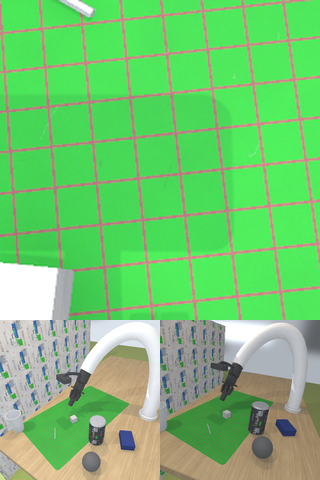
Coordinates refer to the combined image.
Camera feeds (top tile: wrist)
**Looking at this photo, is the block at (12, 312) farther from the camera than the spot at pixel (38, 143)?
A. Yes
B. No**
B.

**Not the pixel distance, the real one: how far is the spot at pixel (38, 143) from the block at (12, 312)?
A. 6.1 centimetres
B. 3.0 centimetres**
A.

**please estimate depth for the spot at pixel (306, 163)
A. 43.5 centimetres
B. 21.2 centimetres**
B.

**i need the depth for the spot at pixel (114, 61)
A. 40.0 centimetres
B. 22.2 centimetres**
B.

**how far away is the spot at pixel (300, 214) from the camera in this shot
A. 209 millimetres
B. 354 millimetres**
A.

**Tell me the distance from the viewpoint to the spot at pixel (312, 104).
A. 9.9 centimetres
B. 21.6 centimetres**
B.

